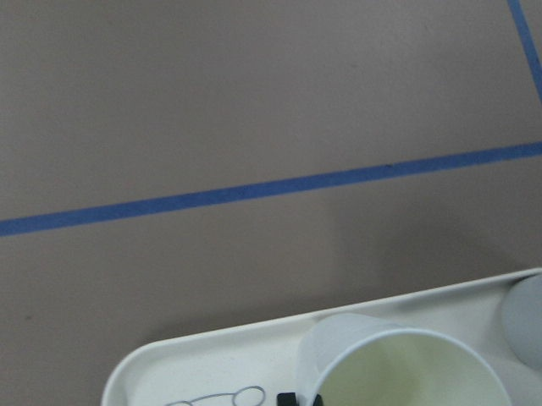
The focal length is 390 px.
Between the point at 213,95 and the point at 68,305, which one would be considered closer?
the point at 68,305

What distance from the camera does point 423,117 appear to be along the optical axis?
0.283 meters

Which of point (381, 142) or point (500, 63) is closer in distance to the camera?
point (381, 142)

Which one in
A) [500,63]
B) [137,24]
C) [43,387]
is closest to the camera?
[43,387]

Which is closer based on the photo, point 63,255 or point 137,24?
point 63,255

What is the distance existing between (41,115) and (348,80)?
210 mm

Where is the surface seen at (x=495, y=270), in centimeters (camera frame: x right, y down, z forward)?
(15.0, 4.3, 26.3)

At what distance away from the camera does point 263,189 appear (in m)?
0.261

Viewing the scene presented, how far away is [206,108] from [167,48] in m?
0.052

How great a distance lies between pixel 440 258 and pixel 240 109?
0.551 feet

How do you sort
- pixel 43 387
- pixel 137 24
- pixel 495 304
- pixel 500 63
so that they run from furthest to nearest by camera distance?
pixel 500 63 > pixel 137 24 > pixel 495 304 > pixel 43 387

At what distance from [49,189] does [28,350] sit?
0.316 feet

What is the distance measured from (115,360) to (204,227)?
0.306 feet

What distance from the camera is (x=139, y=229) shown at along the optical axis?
0.813 feet

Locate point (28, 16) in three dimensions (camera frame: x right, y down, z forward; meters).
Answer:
(-0.168, -0.131, 0.270)

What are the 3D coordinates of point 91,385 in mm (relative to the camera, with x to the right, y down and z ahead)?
(-104, 104, 226)

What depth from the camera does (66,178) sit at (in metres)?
0.250

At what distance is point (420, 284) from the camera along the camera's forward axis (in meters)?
0.256

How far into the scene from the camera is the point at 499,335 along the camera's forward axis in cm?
25.0

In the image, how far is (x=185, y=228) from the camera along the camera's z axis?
25.1 centimetres

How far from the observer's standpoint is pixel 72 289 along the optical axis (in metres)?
0.237

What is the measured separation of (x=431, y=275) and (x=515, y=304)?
1.98 inches

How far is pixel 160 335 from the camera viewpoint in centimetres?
23.6
